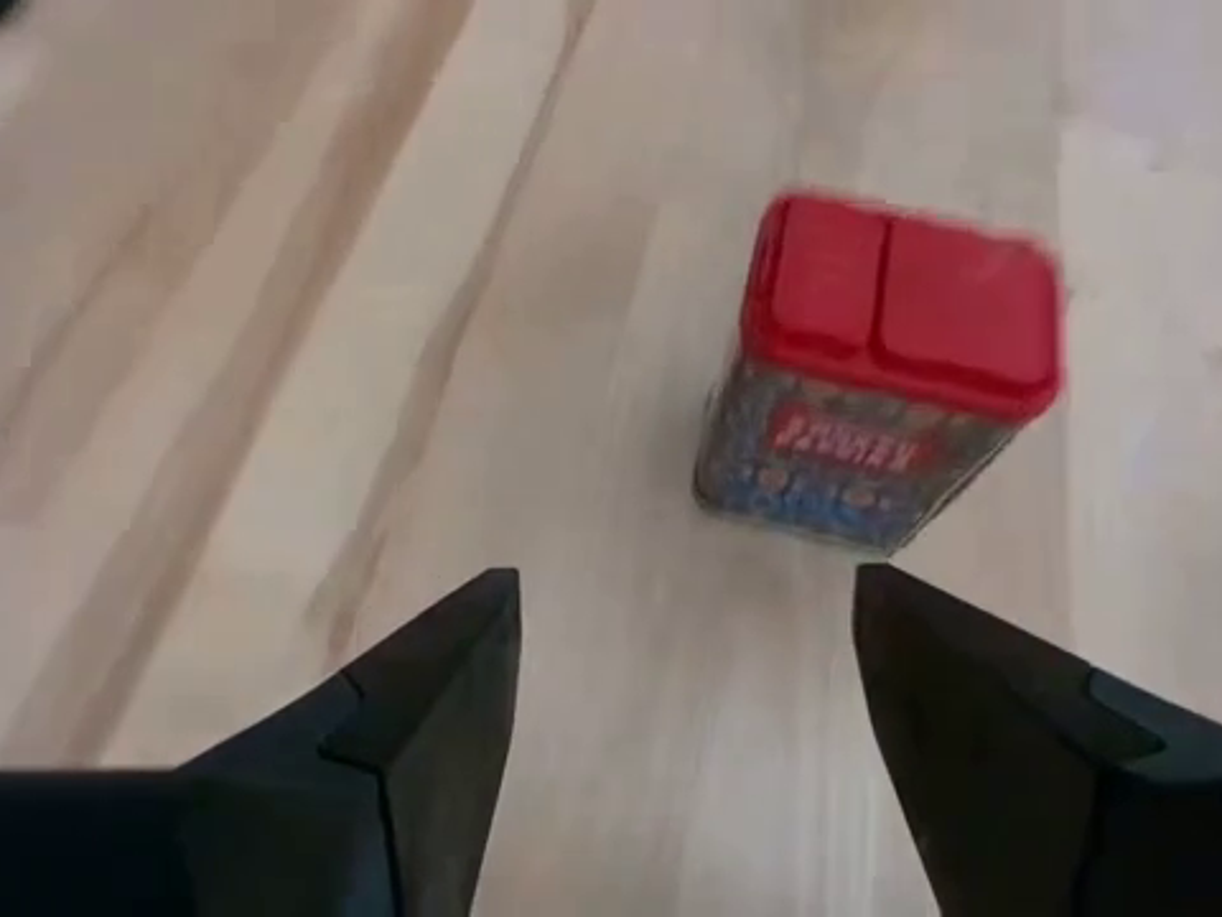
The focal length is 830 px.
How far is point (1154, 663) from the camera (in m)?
0.219
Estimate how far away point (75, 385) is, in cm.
24.2
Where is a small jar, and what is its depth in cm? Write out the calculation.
Pixel: (892, 378)
Opposite edges: (742, 340), (1032, 419)
Apparent size = sqrt((1032 - 742)^2 + (419 - 340)^2) = 301 px
True size: about 5.9 cm
Distance = focal length * true size / apparent size = 830 * 5.9 / 301 = 16.3 cm
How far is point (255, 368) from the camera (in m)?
0.248
